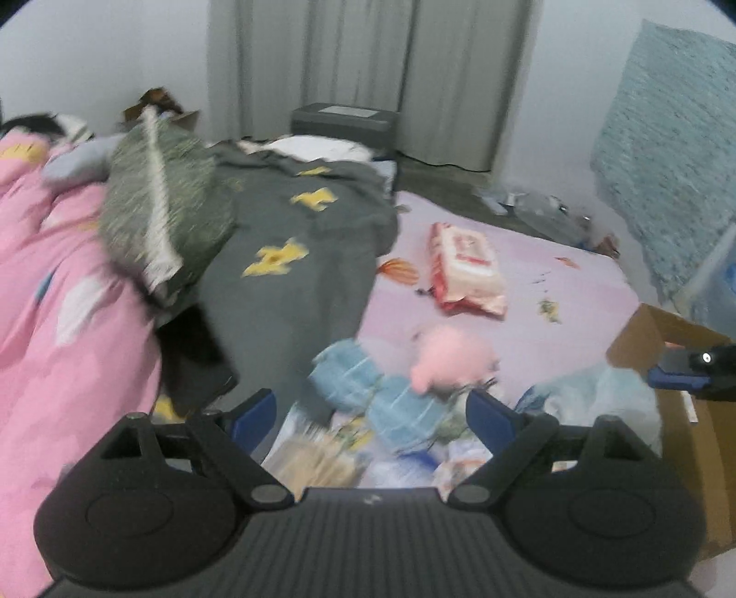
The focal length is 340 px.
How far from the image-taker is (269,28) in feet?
5.705

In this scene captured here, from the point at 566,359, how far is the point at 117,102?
3.015 meters

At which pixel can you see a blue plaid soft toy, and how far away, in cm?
(368, 387), 34.9 cm

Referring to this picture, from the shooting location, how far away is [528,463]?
70 mm

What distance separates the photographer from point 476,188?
2.098 meters

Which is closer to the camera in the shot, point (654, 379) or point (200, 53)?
point (654, 379)

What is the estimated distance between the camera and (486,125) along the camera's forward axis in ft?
6.592

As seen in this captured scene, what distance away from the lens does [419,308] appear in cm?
49.6

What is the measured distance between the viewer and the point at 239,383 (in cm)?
30.8

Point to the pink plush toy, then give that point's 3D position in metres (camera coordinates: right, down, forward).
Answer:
(453, 361), at (0.088, 0.050, 0.360)

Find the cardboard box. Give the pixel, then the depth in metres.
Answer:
[644, 341], 0.377 metres

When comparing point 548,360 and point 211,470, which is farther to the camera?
point 548,360

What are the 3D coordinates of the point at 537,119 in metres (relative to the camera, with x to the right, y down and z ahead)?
(1.007, -1.189, 1.664)

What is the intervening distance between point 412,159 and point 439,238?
2038 mm

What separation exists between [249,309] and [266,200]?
0.985 ft

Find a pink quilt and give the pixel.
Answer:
[55, 295]

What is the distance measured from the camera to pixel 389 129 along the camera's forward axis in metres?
1.672

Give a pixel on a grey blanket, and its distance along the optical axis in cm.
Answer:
(295, 258), 41.6 cm

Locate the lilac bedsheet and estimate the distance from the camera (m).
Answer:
(566, 295), 0.582 m

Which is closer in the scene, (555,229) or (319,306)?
(319,306)

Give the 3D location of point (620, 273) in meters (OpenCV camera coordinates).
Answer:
(0.616, -0.104, 0.684)

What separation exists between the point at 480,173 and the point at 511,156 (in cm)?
40.3

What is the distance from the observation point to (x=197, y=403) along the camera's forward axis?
0.947 ft
